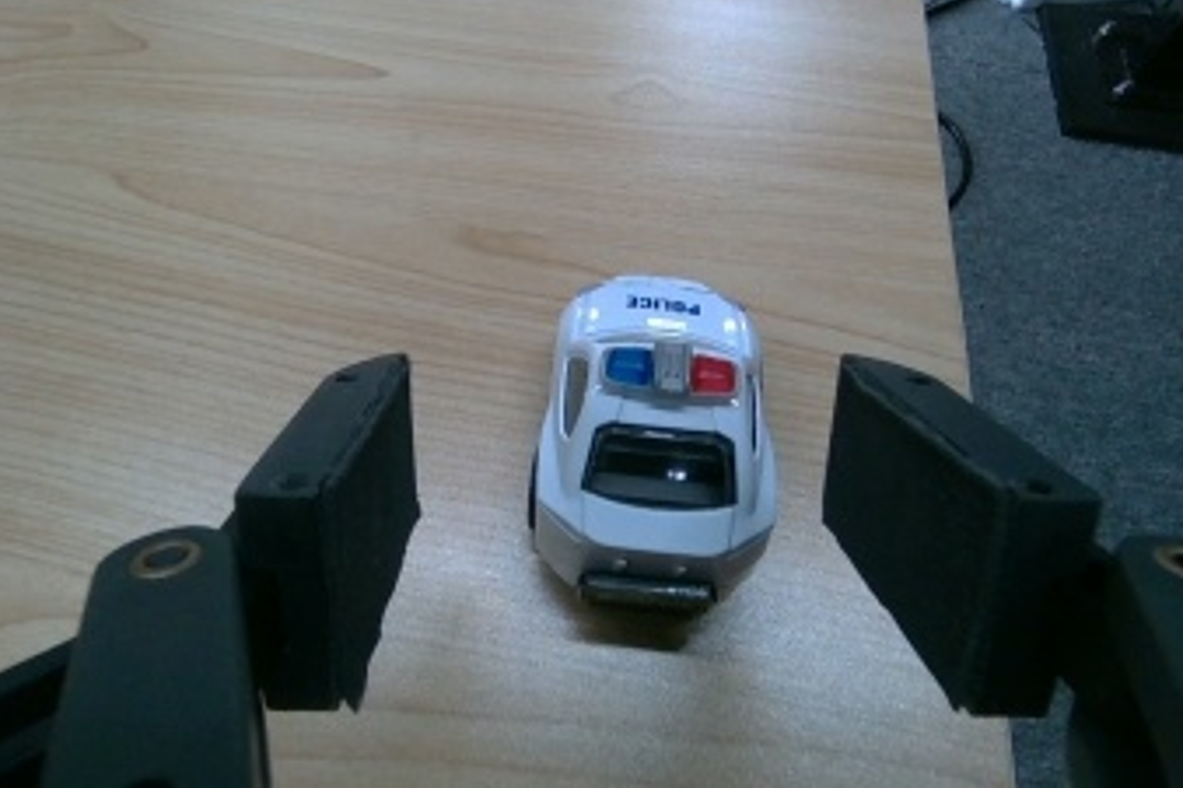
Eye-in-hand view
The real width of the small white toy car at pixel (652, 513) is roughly 3.9 cm.
